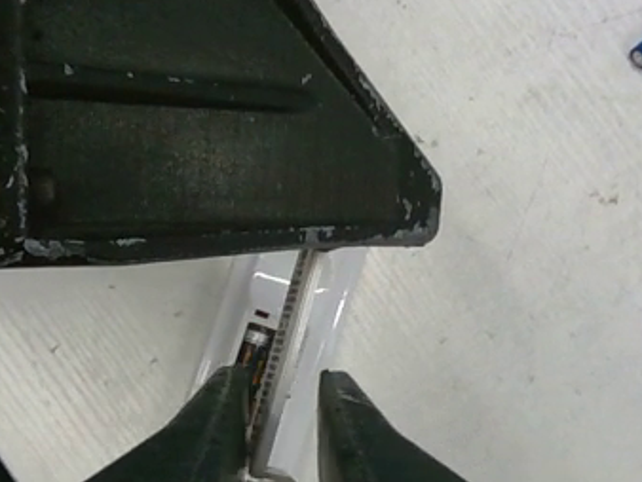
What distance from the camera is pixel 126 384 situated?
0.294 m

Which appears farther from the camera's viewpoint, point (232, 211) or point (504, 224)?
point (504, 224)

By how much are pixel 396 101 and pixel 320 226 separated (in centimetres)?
20.2

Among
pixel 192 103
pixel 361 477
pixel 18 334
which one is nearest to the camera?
pixel 361 477

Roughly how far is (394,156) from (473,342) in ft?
0.620

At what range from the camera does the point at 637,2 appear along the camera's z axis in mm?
331

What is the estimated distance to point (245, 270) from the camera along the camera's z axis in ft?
0.964

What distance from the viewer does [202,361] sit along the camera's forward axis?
1.005ft

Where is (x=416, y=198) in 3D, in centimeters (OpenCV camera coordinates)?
(1.7, -0.8, 13.6)

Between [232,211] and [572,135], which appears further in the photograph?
[572,135]

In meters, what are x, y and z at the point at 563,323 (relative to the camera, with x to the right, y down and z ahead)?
(0.100, 0.034, 0.310)

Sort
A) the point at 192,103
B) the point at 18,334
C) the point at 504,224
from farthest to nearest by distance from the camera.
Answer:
the point at 504,224 → the point at 18,334 → the point at 192,103

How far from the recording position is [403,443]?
100 mm

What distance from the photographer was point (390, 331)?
11.97 inches

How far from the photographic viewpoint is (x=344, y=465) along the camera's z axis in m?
0.092

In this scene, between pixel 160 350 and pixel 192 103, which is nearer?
pixel 192 103

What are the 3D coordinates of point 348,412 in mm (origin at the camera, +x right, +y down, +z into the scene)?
(4, 26, 112)

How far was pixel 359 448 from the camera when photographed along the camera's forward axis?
0.315 ft

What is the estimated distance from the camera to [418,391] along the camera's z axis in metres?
0.301

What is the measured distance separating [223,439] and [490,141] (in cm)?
24.3

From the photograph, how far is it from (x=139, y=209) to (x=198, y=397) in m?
0.033

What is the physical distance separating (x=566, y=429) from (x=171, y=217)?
242 mm

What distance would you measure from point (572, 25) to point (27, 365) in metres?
0.267
